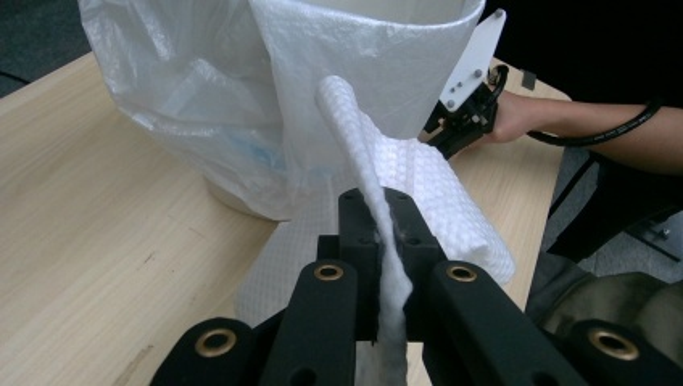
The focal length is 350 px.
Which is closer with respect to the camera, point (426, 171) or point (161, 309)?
point (426, 171)

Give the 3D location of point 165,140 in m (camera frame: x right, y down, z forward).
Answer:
(-0.109, -0.032, 0.214)

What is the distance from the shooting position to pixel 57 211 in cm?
32.9

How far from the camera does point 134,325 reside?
291 millimetres

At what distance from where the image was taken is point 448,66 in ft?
0.65

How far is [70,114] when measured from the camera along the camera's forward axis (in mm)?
386

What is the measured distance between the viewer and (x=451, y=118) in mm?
351

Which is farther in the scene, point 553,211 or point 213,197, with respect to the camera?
point 553,211

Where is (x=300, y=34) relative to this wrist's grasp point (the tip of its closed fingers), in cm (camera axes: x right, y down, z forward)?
(-2.9, -8.1, 4.8)

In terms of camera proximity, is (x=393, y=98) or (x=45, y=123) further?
(x=45, y=123)

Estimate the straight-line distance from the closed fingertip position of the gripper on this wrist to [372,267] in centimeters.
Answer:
3.5

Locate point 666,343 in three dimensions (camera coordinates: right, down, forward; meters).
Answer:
(0.364, 0.169, 0.391)

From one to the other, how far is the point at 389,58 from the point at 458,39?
43 millimetres

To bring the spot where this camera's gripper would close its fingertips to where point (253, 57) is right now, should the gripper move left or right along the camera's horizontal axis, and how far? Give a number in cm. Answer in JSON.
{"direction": "left", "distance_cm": 5.5}

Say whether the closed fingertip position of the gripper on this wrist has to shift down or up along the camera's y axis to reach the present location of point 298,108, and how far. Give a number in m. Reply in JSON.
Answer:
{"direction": "up", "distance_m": 0.052}

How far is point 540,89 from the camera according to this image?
0.58 metres

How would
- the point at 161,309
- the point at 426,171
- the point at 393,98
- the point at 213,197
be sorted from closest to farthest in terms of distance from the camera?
the point at 426,171
the point at 393,98
the point at 161,309
the point at 213,197

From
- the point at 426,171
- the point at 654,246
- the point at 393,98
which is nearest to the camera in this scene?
the point at 426,171

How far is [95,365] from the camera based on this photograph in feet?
0.89

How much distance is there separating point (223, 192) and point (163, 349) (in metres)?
0.14

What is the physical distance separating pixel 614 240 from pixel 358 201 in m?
1.59

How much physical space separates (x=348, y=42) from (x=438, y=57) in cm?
5.2

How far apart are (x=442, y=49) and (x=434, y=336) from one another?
15.4cm

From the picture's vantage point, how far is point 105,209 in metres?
0.34

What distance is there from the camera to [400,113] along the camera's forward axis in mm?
201

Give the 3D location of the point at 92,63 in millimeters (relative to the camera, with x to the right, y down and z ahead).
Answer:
(-310, -162, 431)
